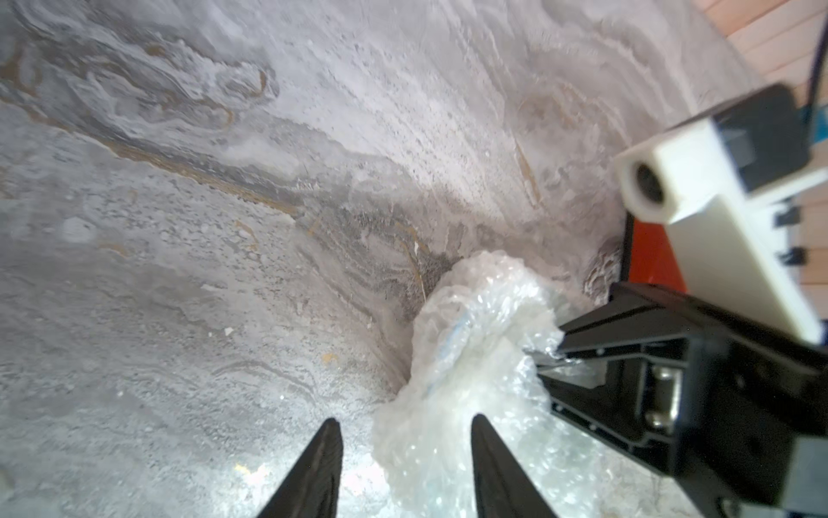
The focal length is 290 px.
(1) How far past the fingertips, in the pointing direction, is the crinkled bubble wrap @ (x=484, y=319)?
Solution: 51 millimetres.
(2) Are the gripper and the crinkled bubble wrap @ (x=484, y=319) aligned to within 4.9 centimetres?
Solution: Yes.
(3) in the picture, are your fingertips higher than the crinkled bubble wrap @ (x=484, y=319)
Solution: No.
